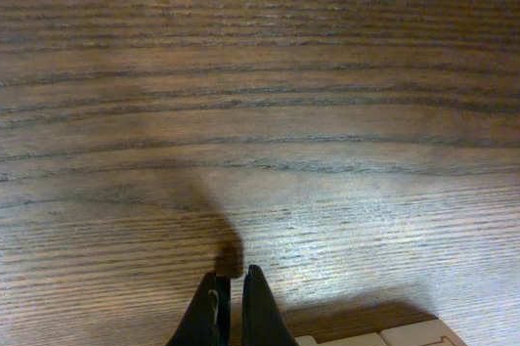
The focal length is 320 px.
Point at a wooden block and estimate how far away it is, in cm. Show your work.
Position in the image: (426, 336)
Edges: (381, 335), (456, 335)
Apparent span = 456 - 381 = 75 px
Physical span ≈ 3.0 cm
Depth = focal length × physical span / apparent span = 320 × 3.0 / 75 = 12.8 cm
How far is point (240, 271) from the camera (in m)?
0.102
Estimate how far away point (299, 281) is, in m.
0.109
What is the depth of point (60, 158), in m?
0.076
